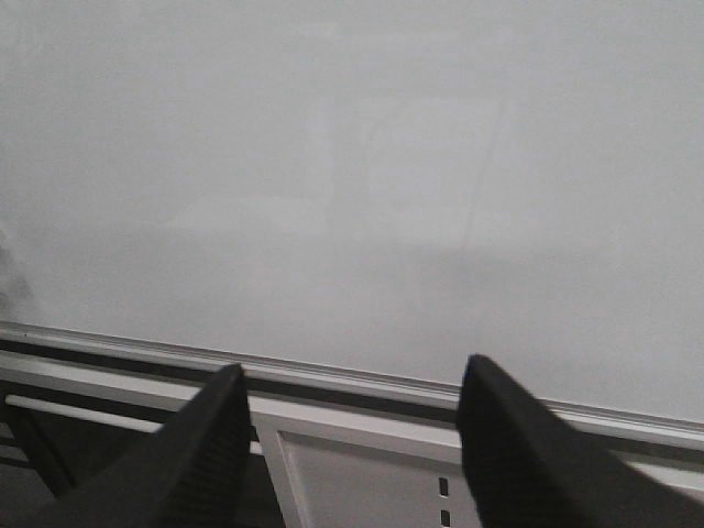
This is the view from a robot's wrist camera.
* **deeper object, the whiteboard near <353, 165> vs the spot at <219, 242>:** the spot at <219, 242>
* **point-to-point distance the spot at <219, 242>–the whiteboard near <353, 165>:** 121 millimetres
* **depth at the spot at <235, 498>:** 104 millimetres
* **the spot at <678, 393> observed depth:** 325 millimetres
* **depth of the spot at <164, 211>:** 372 millimetres
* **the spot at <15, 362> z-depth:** 500 millimetres
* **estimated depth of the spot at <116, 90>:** 324 millimetres
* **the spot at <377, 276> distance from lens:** 348 millimetres
